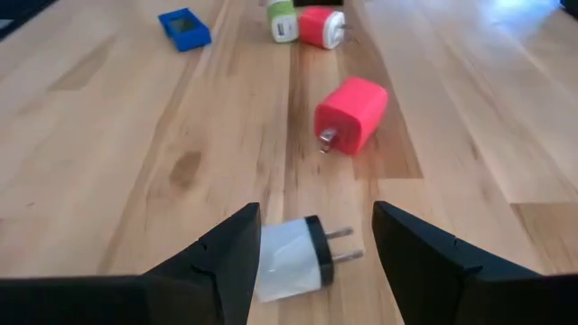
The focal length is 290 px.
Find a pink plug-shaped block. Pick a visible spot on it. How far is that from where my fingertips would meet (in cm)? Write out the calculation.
Where the fingertips would meet: pixel (323, 212), depth ≈ 10.9 cm
Pink plug-shaped block: pixel (349, 112), depth ≈ 17.2 cm
Ahead = object depth − fingertip depth = 17.2 − 10.9 = 6.3 cm
Right of the fingertips ≈ 2.2 cm
Down from the fingertips ≈ -4.8 cm
Straight-line distance = √(ahead² + right² + down²) = √(6.3² + 2.2² + (-4.8)²) = 8.2 cm
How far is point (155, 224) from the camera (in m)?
0.163
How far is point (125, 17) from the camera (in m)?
0.344
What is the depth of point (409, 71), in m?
0.258
